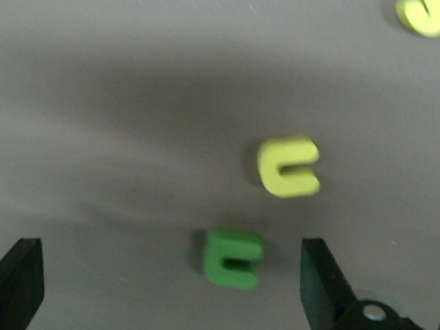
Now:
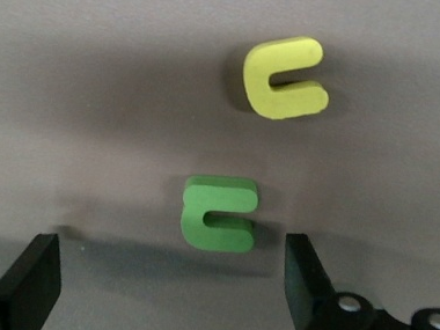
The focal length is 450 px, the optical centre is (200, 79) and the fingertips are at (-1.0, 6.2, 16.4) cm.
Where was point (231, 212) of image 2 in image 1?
[241, 259]
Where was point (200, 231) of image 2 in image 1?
[218, 271]
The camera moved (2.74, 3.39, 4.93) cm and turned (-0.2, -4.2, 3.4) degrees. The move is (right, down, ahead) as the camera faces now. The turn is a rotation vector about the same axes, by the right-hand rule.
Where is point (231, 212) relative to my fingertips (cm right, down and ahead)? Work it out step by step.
Same point in image 1: (241, 259)
Lens distortion: small
Without the rotation = (241, 259) rotated by (0.2, 4.2, -3.4) degrees = (285, 255)
Disparity in x = 285 − 231 = 54 px
Pixels from centre = 285 − 200 = 85 px
Depth = (focal length × move right − pixels from centre × move ahead) / disparity = (450 × 2.74 − 85 × 4.93) / 54 = (1233 − 419.05) / 54 = 813.95 / 54 = 15.1 cm
Right of the camera = (x − centre x) × depth / focal length = (231 − 200) × 15.1 / 450 = 1.0 cm
Down from the camera = (y − centre y) × depth / focal length = (212 − 79) × 15.1 / 450 = 4.5 cm
From the fingertips = (right, down, depth) − fingertips = (1.0, 4.5, 15.1) − (-1.0, 6.2, 16.4) = (2.0, -1.7, -1.3) cm
Would closing now pinch that exact spot? no
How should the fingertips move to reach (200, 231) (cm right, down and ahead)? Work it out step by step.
Same point in image 1: (218, 271)
Lens distortion: small
Without the rotation = (218, 271) rotated by (0.2, 4.2, -3.4) degrees = (263, 268)
Disparity in x = 263 − 200 = 63 px
Pixels from centre = 263 − 200 = 63 px
Depth = (focal length × move right − pixels from centre × move ahead) / disparity = (450 × 2.74 − 63 × 4.93) / 63 = (1233 − 310.59) / 63 = 922.41 / 63 = 14.6 cm
Right of the camera = (x − centre x) × depth / focal length = (200 − 200) × 14.6 / 450 = 0.0 cm
Down from the camera = (y − centre y) × depth / focal length = (231 − 79) × 14.6 / 450 = 4.9 cm
From the fingertips = (right, down, depth) − fingertips = (0.0, 4.9, 14.6) − (-1.0, 6.2, 16.4) = (1.0, -1.3, -1.8) cm
Would closing now pinch that exact spot? maybe
